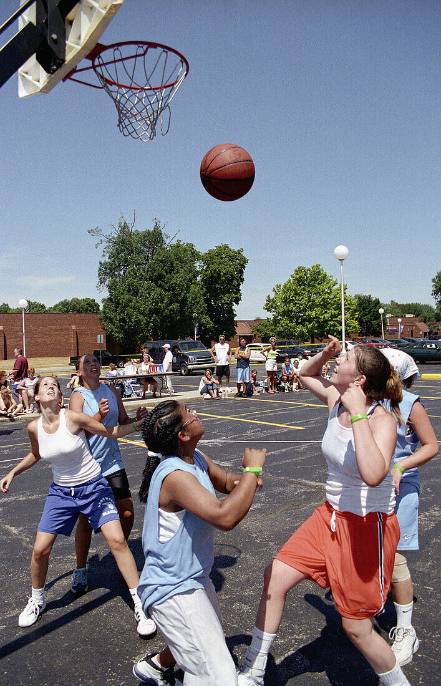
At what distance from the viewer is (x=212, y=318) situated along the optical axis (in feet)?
182

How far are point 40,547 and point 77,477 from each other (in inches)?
20.2

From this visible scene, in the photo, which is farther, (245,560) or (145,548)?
(245,560)

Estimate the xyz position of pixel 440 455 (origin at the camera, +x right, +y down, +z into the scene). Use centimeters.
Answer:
(335, 172, 798)

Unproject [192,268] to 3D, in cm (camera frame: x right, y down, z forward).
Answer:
(-266, -705, 4953)

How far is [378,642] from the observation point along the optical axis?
2.46m

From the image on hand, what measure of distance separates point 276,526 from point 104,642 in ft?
7.43

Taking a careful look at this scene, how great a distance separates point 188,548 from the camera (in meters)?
2.40

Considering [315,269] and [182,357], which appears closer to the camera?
[182,357]

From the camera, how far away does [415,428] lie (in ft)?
10.6

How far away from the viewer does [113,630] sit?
11.3 ft

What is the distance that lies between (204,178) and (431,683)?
624 cm

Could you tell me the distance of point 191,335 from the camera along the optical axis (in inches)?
1911

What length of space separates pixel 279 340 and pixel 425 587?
46.7m

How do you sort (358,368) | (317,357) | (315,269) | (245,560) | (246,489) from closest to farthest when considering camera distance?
(246,489)
(358,368)
(317,357)
(245,560)
(315,269)

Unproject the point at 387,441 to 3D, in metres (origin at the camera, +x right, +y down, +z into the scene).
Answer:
(0.79, 0.47, 2.48)

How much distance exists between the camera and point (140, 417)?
373cm

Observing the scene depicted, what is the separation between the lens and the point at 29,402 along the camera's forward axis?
16156 millimetres

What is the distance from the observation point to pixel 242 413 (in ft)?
44.1

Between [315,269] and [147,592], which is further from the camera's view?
[315,269]

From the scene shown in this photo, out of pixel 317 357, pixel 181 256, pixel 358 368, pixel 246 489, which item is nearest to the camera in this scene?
pixel 246 489

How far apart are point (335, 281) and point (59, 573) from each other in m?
54.4

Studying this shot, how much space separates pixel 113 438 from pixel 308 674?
205 cm
